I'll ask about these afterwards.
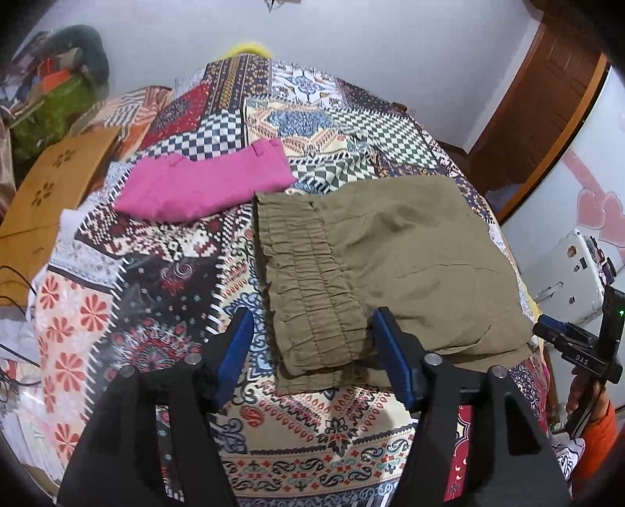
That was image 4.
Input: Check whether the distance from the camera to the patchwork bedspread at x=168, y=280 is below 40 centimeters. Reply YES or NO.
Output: YES
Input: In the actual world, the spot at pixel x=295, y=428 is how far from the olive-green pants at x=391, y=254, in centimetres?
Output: 16.2 centimeters
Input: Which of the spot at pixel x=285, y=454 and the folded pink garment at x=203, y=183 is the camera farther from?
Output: the folded pink garment at x=203, y=183
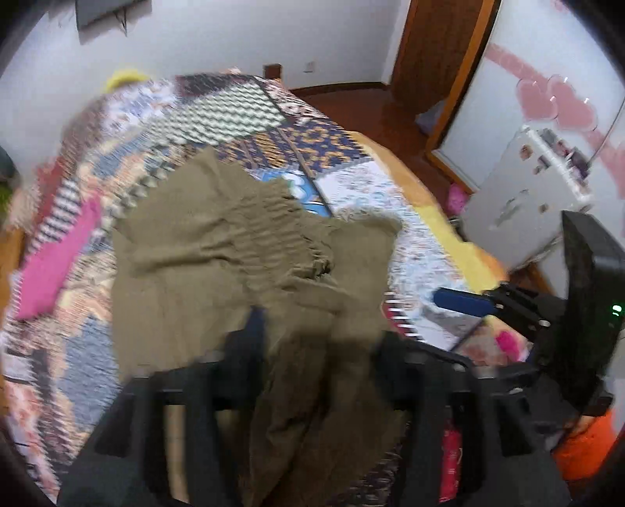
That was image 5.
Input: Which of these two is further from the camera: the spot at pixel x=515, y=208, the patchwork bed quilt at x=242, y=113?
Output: the spot at pixel x=515, y=208
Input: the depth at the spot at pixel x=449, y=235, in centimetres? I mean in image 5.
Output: 29.7 centimeters
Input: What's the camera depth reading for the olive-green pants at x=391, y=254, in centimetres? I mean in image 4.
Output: 20.7 centimeters
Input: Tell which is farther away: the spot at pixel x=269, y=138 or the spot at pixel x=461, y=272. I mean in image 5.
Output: the spot at pixel x=269, y=138
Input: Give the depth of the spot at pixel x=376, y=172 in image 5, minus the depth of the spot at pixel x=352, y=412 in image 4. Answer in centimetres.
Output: 19.0 centimeters
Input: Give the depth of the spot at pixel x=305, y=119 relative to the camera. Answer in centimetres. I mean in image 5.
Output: 37.9 centimeters
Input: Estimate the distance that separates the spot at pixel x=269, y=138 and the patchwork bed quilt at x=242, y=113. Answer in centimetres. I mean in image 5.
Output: 11.0 centimeters
